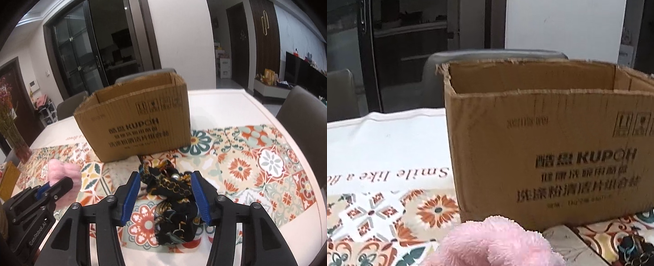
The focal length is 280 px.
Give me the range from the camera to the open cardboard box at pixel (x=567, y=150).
approx. 231 millimeters
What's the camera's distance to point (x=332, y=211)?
approx. 329 millimeters
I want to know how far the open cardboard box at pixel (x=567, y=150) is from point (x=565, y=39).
approx. 1246 millimeters
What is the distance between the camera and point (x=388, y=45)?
approx. 3190 millimeters
